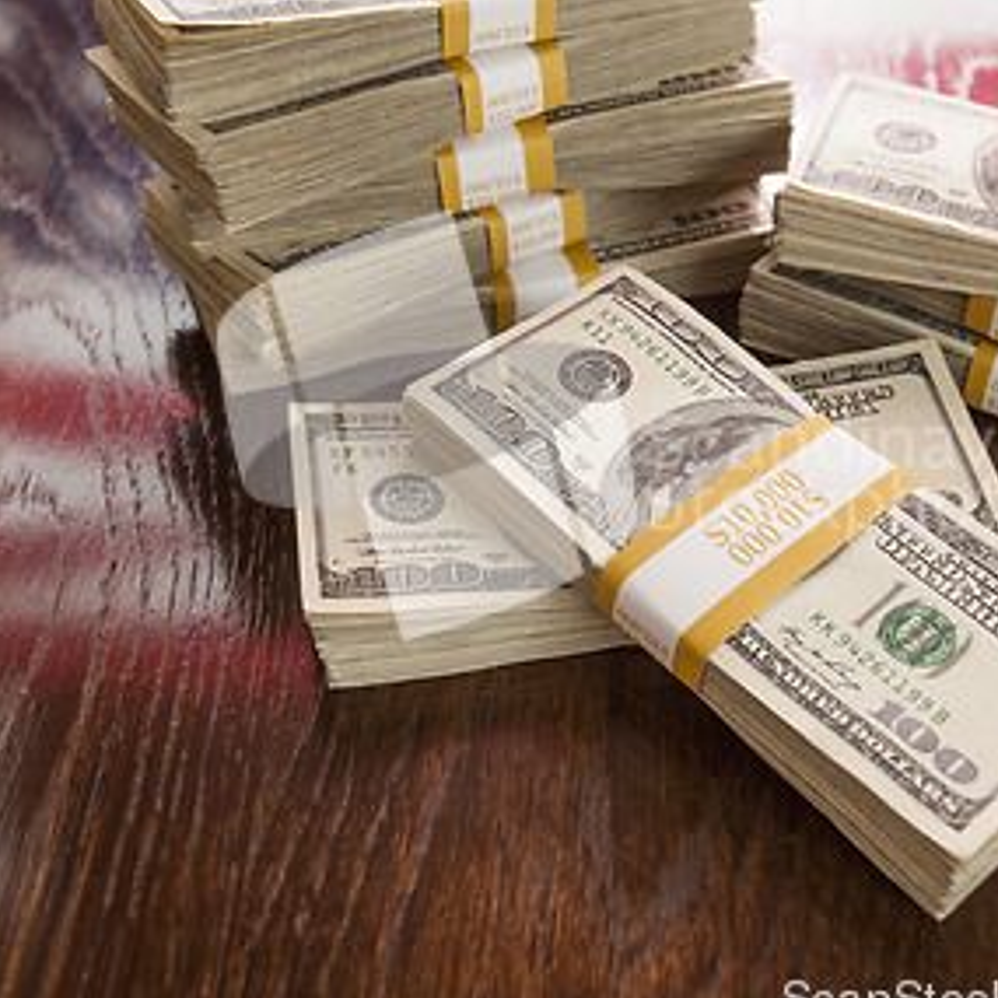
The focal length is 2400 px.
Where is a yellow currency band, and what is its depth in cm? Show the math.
Pixel: (772, 569)
Edges: (604, 614), (898, 470)
Size in pixels = √((898 - 604)² + (614 - 470)²) = 327 px
True size ≈ 6.3 cm
Distance = focal length · true size / size in pixels = 2400 · 6.3 / 327 = 46.2 cm
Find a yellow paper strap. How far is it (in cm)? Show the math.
Pixel: (744, 541)
Edges: (625, 628), (873, 453)
Size in pixels = √((873 - 625)² + (628 - 453)²) = 304 px
True size ≈ 5.9 cm
Distance = focal length · true size / size in pixels = 2400 · 5.9 / 304 = 46.6 cm
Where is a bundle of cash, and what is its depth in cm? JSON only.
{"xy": [793, 579], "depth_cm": 46.5}
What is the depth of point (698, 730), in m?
0.471
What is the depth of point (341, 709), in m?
0.475
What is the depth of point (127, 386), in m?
0.545
